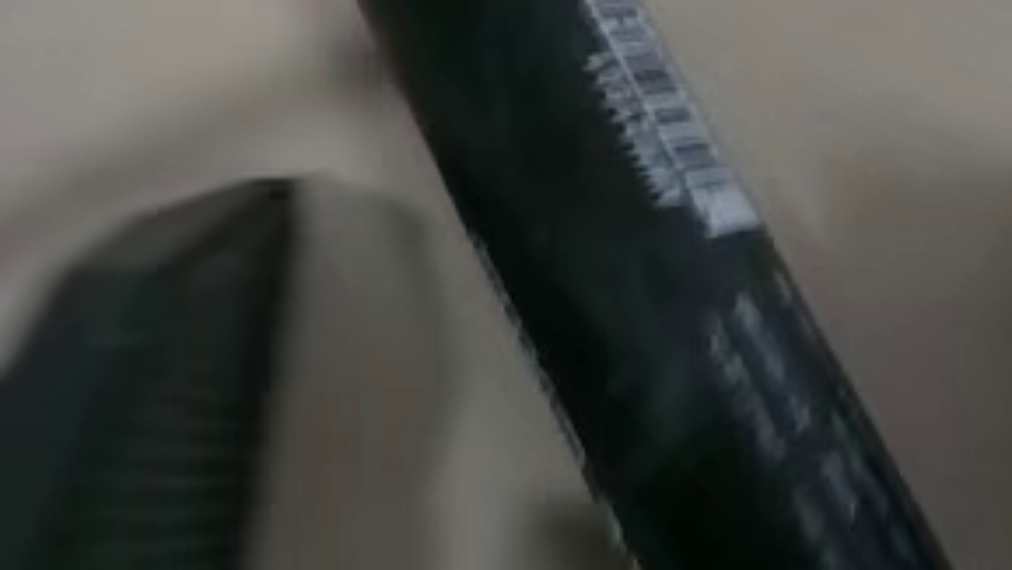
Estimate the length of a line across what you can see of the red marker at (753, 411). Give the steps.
Physical size ≈ 1.7 cm
Opposite edges: (598, 496), (838, 366)
Apparent size = √((838 - 598)² + (496 - 366)²) = 273 px
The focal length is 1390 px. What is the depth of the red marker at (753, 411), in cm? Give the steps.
Distance = focal length · physical size / apparent size = 1390 · 1.7 / 273 = 8.7 cm
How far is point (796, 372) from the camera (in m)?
0.084
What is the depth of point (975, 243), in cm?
10.3
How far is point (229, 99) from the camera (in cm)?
10.9
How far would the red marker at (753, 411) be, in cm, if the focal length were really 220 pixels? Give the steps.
Distance = focal length · physical size / apparent size = 220 · 1.7 / 273 = 1.4 cm
